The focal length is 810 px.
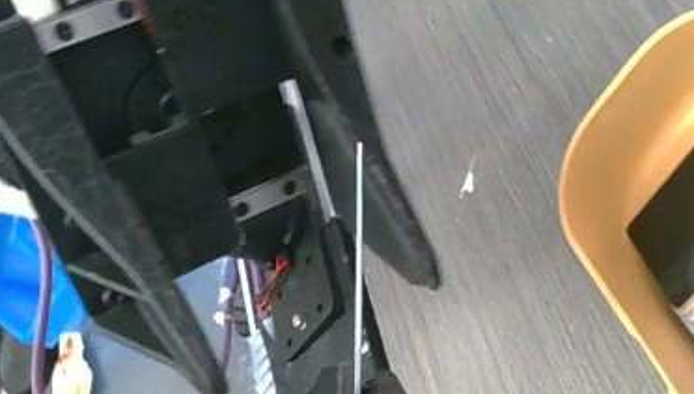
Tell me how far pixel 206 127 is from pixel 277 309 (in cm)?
29.8

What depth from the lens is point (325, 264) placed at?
0.52 m

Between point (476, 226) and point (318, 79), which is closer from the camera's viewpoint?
point (318, 79)

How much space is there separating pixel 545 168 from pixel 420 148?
0.10 metres

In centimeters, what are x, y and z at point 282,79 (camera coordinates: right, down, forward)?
(-2.1, -3.9, 27.9)

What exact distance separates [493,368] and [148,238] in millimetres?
211

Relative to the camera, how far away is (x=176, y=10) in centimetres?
26.0

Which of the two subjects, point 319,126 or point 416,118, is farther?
point 416,118

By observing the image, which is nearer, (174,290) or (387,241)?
(174,290)

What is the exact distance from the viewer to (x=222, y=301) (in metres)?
0.65

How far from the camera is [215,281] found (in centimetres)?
66.9

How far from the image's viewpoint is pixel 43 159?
0.23 m

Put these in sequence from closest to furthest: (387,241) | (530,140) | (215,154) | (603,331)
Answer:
1. (387,241)
2. (215,154)
3. (603,331)
4. (530,140)

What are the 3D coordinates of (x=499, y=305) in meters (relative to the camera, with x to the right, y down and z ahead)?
(0.074, 0.053, 0.389)

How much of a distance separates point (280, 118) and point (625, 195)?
14.2 cm

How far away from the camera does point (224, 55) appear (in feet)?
0.88

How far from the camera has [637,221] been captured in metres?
0.32

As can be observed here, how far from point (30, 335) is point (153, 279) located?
77.4 cm

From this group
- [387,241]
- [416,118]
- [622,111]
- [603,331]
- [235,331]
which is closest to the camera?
[387,241]

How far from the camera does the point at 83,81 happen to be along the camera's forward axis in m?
0.26

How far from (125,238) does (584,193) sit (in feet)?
0.59

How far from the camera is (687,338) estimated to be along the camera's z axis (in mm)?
285

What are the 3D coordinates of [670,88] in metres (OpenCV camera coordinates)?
(0.122, -0.040, 0.305)
